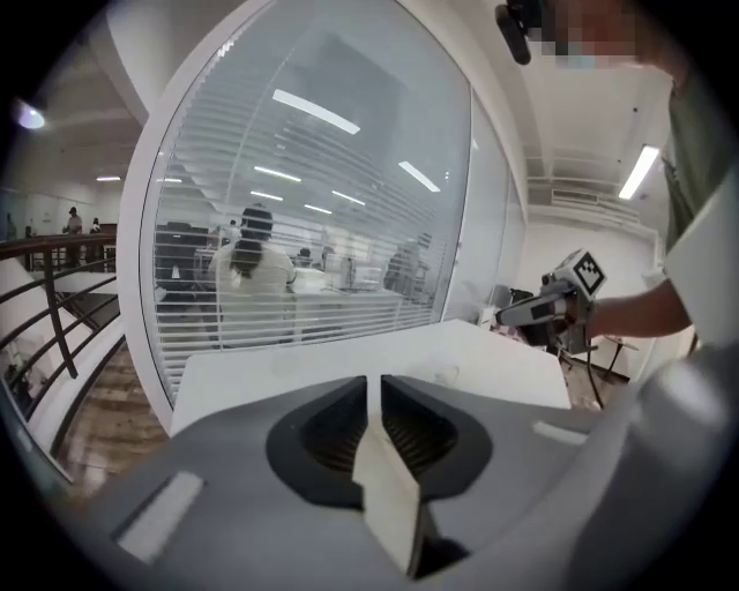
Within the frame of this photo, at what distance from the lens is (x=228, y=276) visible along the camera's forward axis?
29.8cm

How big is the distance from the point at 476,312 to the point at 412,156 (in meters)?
1.252

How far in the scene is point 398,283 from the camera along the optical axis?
631mm

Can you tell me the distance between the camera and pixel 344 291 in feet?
1.617

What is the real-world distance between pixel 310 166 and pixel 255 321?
0.383m

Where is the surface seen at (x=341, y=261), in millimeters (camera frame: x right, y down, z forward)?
(-85, -87, 464)

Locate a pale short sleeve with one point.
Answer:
(708, 252)

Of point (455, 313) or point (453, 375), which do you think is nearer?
point (453, 375)

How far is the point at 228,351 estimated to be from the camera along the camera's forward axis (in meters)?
0.302

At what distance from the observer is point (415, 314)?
742 mm

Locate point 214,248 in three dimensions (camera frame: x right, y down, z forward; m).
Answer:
(-0.313, -0.089, 0.269)

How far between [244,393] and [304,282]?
27.2 cm

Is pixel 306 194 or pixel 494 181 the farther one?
pixel 494 181

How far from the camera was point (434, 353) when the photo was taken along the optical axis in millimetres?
525

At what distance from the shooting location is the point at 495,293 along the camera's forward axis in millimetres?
1663

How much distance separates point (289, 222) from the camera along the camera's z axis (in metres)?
0.355

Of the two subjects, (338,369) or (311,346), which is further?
(311,346)

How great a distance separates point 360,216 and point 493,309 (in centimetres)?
142.9
